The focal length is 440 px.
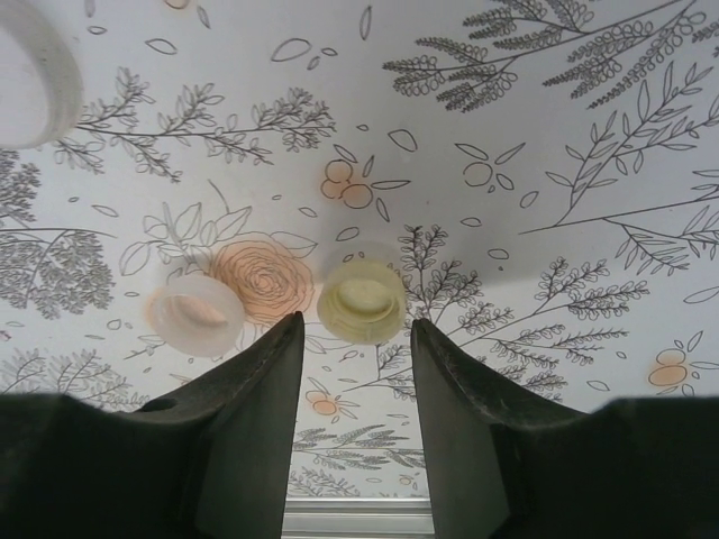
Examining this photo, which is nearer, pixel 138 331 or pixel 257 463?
pixel 257 463

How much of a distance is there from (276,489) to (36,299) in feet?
0.482

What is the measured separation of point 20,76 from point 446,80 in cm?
11.5

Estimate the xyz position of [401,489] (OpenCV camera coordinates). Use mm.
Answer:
(21, 118, 235)

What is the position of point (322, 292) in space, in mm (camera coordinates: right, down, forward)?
(-14, 9, 156)

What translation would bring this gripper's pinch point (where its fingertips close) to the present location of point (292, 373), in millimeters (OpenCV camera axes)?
(-18, 11, -25)

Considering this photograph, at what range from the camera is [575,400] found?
18.0 cm

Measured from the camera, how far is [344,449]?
0.722ft

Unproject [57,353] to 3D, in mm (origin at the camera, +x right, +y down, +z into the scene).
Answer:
(-141, 40, 203)

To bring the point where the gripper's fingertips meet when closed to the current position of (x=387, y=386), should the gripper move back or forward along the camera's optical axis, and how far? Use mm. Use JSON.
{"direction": "forward", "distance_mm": 40}

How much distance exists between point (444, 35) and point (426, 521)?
0.252 meters

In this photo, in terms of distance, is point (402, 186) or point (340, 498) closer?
point (402, 186)

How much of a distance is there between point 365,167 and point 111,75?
7.8 cm

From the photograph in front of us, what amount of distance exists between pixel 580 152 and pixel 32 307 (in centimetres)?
21.7

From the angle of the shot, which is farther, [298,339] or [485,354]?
[485,354]

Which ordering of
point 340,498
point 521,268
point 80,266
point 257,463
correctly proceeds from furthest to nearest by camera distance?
point 340,498 > point 80,266 > point 521,268 > point 257,463

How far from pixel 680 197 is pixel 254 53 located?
12.7 cm

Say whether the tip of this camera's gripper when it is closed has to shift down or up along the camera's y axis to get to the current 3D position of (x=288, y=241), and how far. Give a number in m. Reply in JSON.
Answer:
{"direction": "up", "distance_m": 0.028}

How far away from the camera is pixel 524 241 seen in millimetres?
142

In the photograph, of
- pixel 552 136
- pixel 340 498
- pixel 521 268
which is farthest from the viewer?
pixel 340 498

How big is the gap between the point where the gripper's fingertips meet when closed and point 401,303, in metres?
0.018

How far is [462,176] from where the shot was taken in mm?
131

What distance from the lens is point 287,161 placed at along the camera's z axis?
13.5 centimetres

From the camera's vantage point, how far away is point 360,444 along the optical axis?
0.215 meters

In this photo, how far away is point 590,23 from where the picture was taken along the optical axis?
0.346 feet

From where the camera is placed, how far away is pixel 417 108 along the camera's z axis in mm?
122

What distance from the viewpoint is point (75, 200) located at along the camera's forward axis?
15.2 cm
